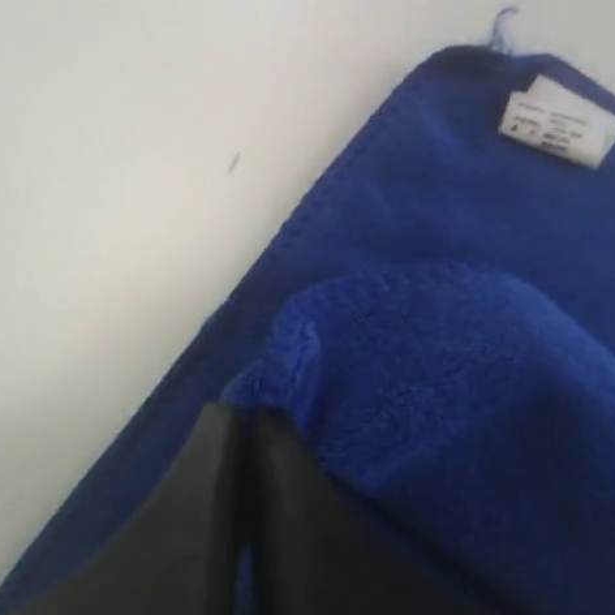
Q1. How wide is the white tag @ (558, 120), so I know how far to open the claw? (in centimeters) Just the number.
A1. 1.9

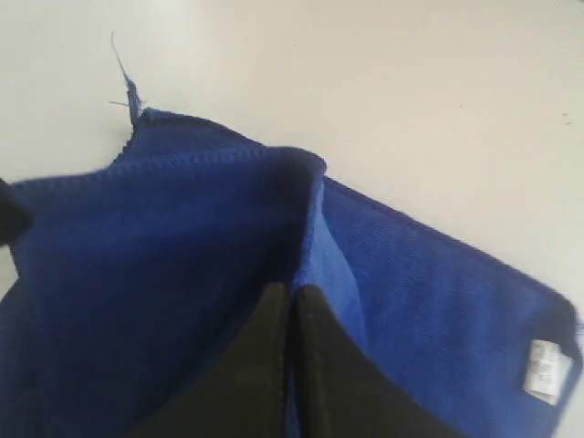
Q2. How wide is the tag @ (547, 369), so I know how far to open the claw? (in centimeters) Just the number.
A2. 1.9

